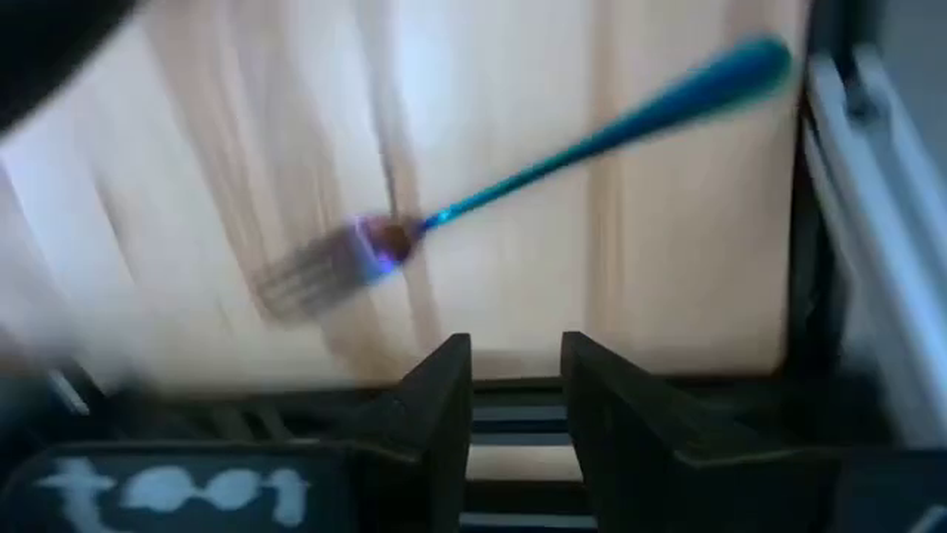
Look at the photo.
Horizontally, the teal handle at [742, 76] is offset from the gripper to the right.
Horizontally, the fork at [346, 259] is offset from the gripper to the left.
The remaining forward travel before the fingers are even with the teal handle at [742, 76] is 0.10 meters.
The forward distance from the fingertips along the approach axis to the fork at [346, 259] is 0.11 meters.
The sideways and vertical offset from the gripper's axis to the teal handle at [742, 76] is 0.09 meters to the right and 0.06 meters up.
